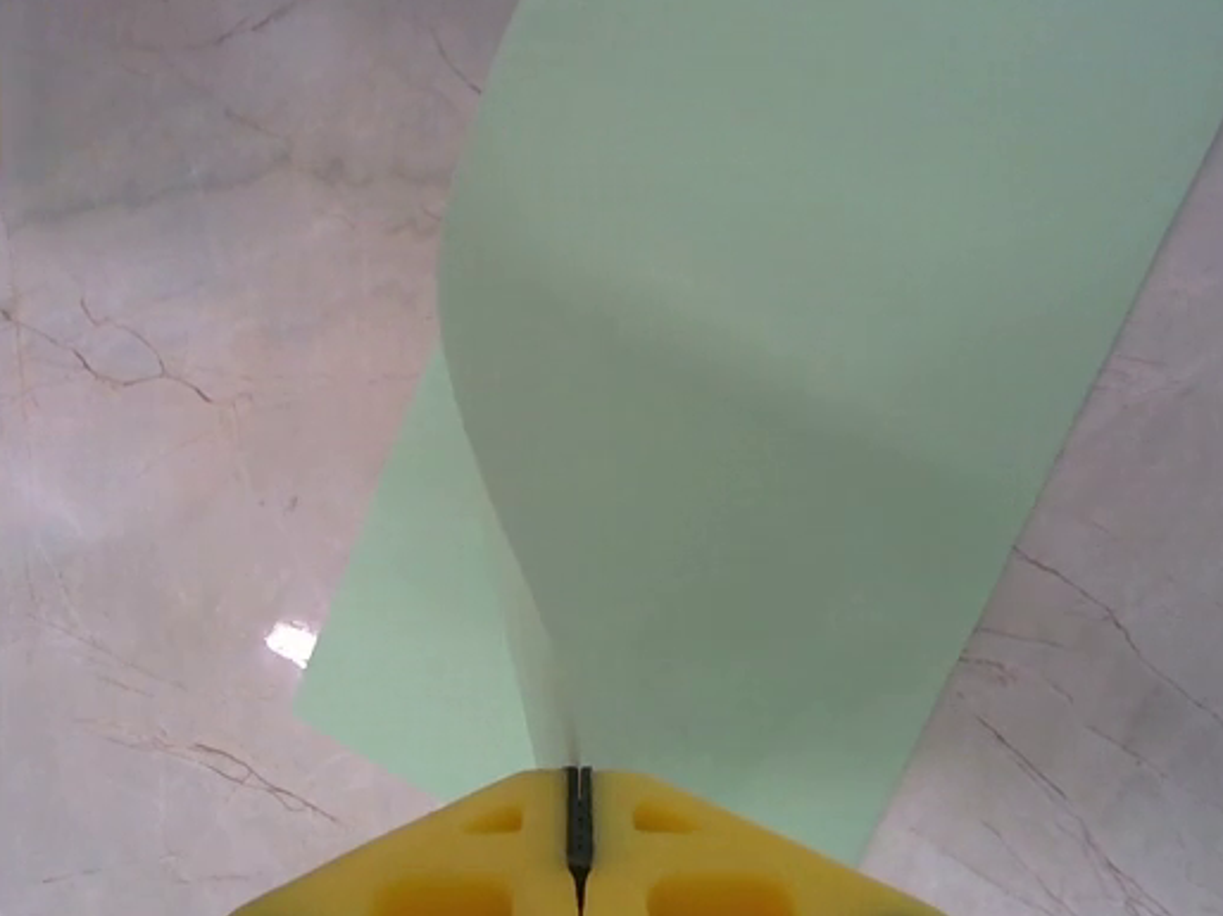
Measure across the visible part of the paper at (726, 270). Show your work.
Actual span: about 10.6 cm
Edges: (472, 145), (1064, 436)
Apparent span = sqrt((1064 - 472)^2 + (436 - 145)^2) = 660 px
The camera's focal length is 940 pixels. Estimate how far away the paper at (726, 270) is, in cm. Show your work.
Distance = focal length * actual span / apparent span = 940 * 10.6 / 660 = 15.1 cm
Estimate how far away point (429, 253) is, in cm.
16.5
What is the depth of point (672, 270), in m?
0.153
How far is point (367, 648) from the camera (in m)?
0.168
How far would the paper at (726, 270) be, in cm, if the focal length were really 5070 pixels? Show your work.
Distance = focal length * actual span / apparent span = 5070 * 10.6 / 660 = 81.4 cm
